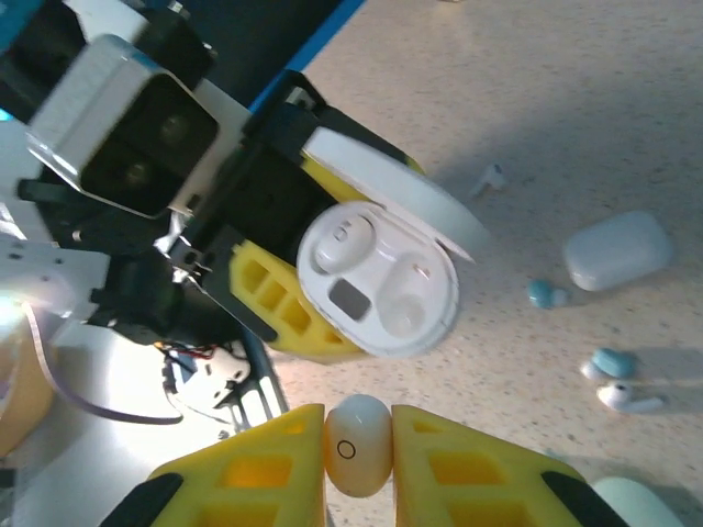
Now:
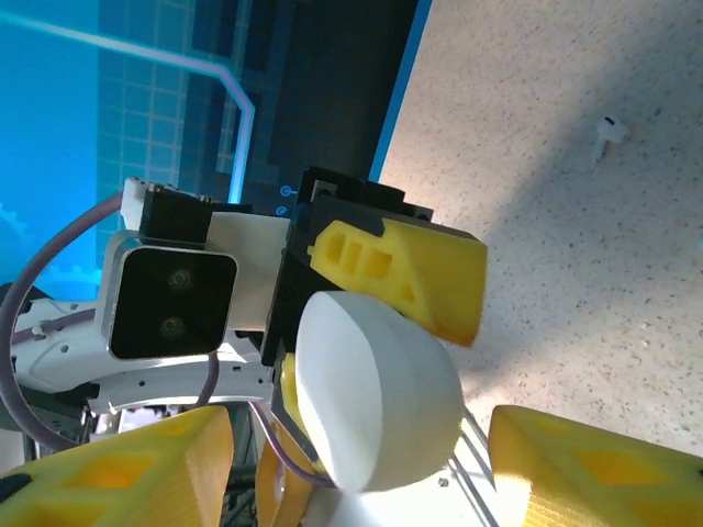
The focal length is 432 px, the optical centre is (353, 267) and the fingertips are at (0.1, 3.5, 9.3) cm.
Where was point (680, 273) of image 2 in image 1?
[502, 306]
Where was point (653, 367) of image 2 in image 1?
[457, 371]
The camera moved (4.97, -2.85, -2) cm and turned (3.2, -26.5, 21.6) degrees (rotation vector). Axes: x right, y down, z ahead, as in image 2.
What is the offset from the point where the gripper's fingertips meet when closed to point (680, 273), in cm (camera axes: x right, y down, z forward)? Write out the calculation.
In image 1: (502, 306)
Lens distortion: small
With the camera's turn undone = (502, 306) rotated by (-3.2, 26.5, -21.6) degrees = (800, 223)
Parallax in x = 800 - 680 = 120 px
Pixels from centre = 800 - 353 = 447 px
Depth = (focal length · move right - pixels from centre · move ahead) / parallax = (432 · 4.97 - 447 · (-2)) / 120 = (2147.04 - (-894)) / 120 = 3041.04 / 120 = 25.3 cm
Right of the camera ≈ 19.5 cm
Down from the camera ≈ 0.4 cm
From the fingertips = (right, down, depth) - fingertips = (19.5, 0.4, 25.3) - (0.1, 3.5, 9.3) = (19.4, -3.1, 16.0) cm
Between the fingers? no
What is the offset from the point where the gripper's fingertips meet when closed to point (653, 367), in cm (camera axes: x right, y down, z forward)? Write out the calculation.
In image 1: (457, 371)
Lens distortion: small
With the camera's turn undone = (457, 371) rotated by (-3.2, 26.5, -21.6) degrees = (767, 326)
Parallax in x = 767 - 653 = 114 px
Pixels from centre = 767 - 353 = 414 px
Depth = (focal length · move right - pixels from centre · move ahead) / parallax = (432 · 4.97 - 414 · (-2)) / 114 = (2147.04 - (-828)) / 114 = 2975.04 / 114 = 26.1 cm
Right of the camera ≈ 18.4 cm
Down from the camera ≈ 6.1 cm
From the fingertips = (right, down, depth) - fingertips = (18.4, 6.1, 26.1) - (0.1, 3.5, 9.3) = (18.3, 2.6, 16.8) cm
Between the fingers? no
